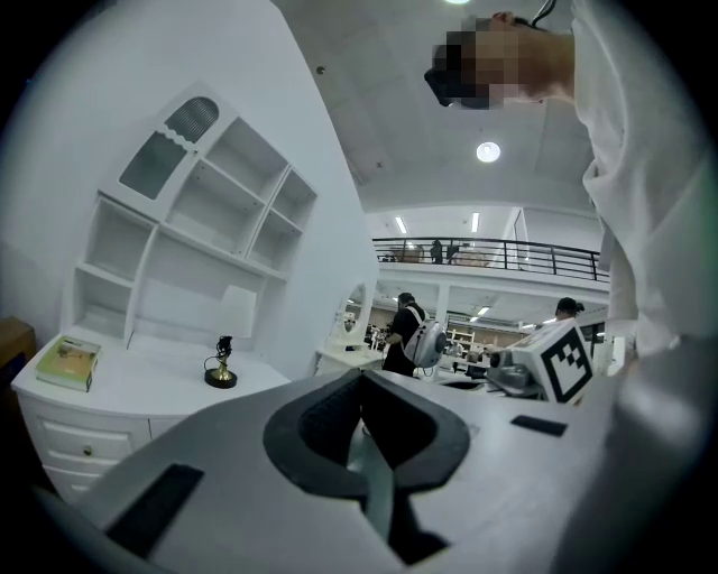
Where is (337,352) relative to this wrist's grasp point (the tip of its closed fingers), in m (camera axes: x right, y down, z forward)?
(-0.245, 0.672, 1.617)

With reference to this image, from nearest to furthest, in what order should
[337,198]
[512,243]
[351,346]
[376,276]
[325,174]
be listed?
[325,174]
[337,198]
[351,346]
[376,276]
[512,243]

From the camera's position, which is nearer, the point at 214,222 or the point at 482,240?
the point at 214,222

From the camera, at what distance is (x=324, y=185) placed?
148.6 cm

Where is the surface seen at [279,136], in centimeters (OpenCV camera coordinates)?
(-59.8, -112.4, 96.3)

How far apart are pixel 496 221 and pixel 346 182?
5229 millimetres

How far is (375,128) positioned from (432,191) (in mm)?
2386

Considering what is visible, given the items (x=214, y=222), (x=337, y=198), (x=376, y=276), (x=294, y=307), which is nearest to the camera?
(x=214, y=222)

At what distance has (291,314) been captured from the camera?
129.6cm

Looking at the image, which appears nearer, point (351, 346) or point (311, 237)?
point (311, 237)

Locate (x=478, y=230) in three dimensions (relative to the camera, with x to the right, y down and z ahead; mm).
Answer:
(3951, -1812, 4810)

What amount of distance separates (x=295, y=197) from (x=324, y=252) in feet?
1.906

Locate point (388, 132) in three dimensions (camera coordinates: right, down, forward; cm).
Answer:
(76.1, -394.8, 348.4)

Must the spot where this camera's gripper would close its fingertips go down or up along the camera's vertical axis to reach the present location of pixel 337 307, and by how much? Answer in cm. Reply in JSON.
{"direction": "down", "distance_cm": 20.0}

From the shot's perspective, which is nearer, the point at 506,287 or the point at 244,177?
the point at 244,177

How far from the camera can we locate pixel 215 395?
0.420 m

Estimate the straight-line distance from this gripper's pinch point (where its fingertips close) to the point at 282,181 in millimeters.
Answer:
1095

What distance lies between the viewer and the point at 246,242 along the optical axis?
0.760 m

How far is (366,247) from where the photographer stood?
2.343m

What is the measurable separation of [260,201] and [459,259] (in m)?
4.768

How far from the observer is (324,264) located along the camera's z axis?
1.610 metres

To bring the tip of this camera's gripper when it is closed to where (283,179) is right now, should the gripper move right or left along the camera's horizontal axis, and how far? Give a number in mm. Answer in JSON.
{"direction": "left", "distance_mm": 456}

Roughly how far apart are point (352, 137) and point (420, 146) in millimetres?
1844

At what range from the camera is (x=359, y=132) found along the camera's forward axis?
3647mm

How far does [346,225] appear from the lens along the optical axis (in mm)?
1873

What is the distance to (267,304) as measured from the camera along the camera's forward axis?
103.1cm

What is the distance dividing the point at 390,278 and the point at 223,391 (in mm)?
4542
